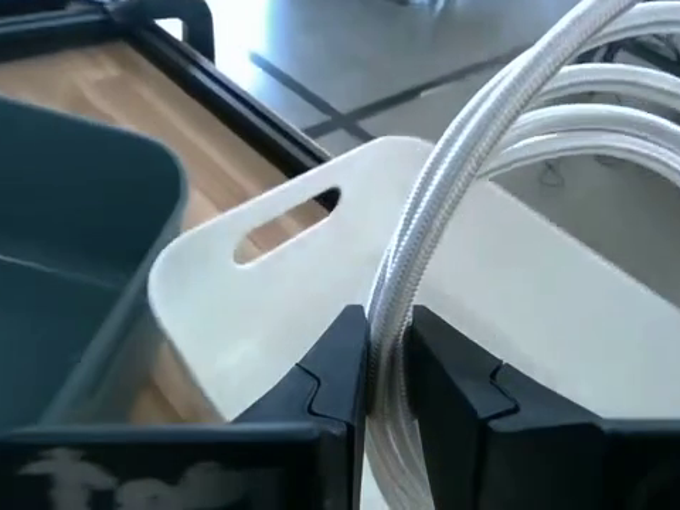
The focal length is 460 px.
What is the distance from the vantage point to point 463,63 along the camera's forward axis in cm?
254.2

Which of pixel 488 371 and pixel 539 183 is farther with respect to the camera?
pixel 539 183

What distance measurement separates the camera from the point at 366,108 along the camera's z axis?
2.05 metres

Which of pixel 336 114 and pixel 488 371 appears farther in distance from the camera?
pixel 336 114

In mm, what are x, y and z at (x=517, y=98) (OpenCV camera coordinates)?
(34, -30, 87)

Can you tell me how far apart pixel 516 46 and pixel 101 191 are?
3.16m

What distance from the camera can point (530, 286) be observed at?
0.625ft

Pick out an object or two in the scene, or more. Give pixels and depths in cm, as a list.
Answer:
- white bin (325, 269): 18.4 cm

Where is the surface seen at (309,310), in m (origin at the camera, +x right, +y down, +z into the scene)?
(-0.012, 0.021, 0.178)

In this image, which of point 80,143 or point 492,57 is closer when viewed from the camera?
point 80,143

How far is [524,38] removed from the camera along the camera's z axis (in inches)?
115.36

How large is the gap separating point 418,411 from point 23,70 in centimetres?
37.5

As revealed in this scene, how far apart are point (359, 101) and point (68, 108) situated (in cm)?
188.6

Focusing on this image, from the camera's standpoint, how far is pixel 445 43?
2675 millimetres

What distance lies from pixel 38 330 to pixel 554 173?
6.882ft

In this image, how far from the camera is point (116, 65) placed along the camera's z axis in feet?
1.17

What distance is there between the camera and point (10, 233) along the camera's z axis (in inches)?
8.57

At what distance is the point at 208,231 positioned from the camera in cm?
15.2
